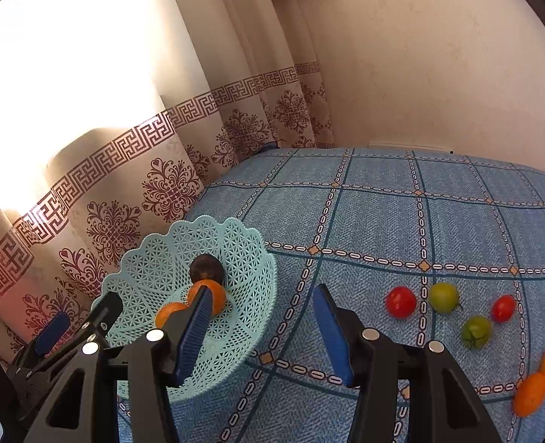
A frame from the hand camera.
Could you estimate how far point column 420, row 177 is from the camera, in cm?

32.0

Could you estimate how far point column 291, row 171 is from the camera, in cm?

41.9

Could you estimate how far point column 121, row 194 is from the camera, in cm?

37.0

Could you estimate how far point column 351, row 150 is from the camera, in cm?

45.8

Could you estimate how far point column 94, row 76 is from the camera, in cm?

25.5

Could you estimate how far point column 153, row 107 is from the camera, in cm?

32.6

